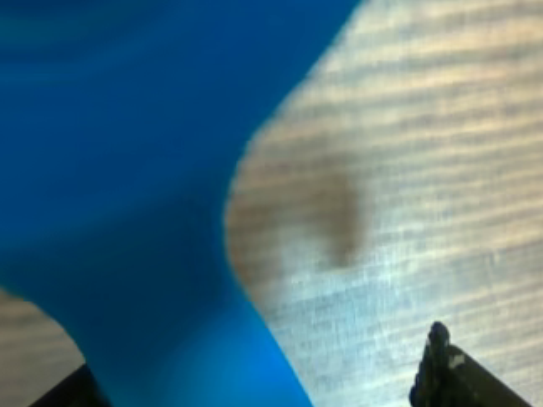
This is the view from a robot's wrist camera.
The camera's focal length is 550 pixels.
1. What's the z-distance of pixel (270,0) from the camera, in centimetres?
8.6 cm.
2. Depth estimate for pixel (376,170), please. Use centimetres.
10.4 cm.
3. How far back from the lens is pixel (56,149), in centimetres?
9.0 cm.
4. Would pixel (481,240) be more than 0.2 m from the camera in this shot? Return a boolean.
False
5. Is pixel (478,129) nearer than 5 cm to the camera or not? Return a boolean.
False
